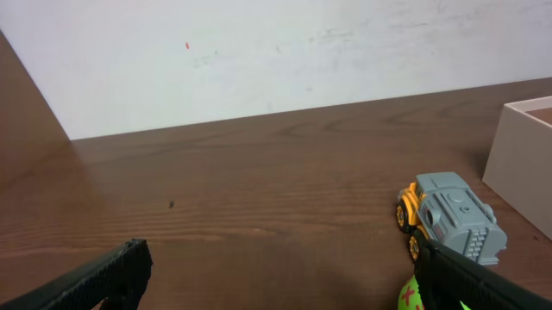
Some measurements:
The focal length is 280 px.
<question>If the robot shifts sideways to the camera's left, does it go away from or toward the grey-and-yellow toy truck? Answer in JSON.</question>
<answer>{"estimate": "away from"}</answer>
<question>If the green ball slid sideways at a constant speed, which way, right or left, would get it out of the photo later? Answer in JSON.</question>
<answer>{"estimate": "left"}</answer>
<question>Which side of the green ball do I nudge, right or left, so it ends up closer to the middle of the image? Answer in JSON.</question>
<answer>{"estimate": "right"}</answer>
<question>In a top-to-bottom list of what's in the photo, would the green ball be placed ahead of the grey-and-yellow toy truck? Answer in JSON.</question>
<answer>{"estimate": "no"}</answer>
